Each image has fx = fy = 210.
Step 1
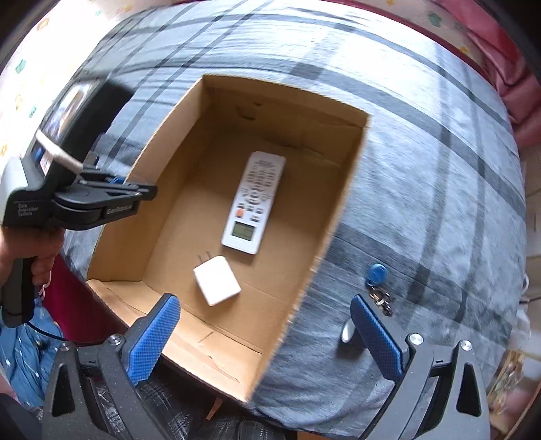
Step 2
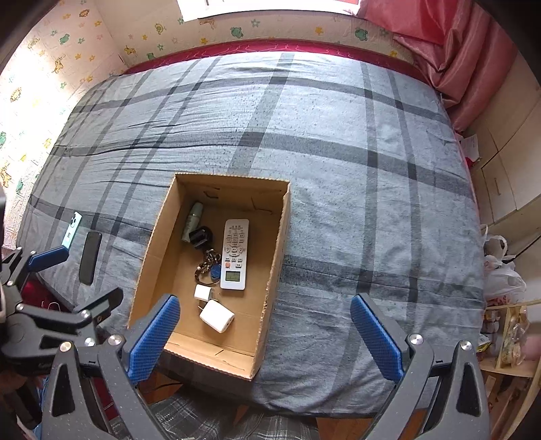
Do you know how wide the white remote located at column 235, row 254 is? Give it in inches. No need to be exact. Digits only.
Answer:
2
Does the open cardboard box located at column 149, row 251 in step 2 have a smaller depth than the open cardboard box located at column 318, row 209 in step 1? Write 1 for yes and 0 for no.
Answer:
0
